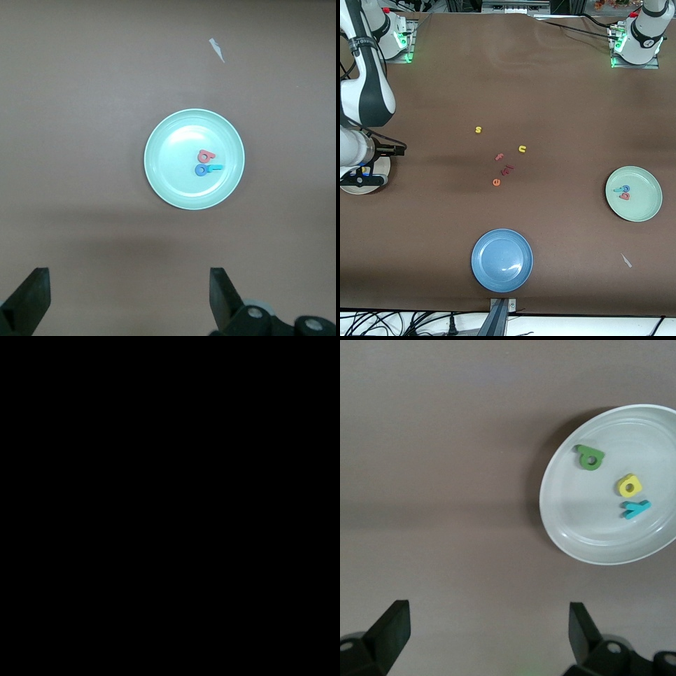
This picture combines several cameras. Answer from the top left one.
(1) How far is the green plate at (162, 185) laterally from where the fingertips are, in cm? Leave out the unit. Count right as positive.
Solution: 4
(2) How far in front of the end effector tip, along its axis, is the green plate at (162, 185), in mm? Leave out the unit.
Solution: 383
